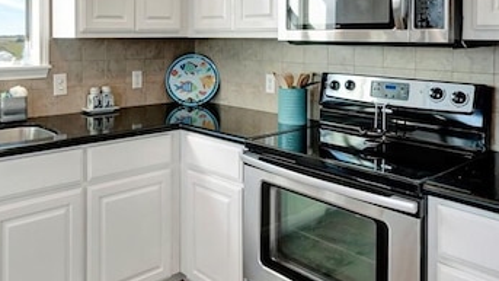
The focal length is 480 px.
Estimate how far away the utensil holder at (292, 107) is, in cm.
246.9
